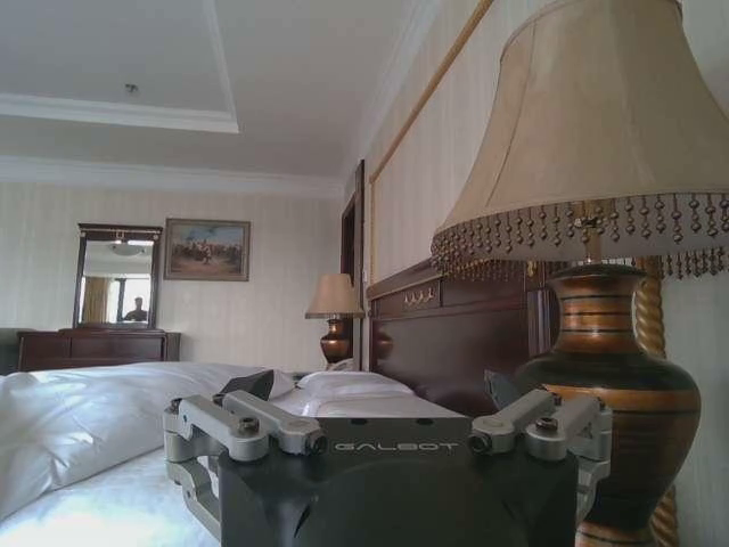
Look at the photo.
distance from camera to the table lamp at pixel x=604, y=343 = 0.55 meters.
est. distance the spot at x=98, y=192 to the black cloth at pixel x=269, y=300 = No black cloth in this image.
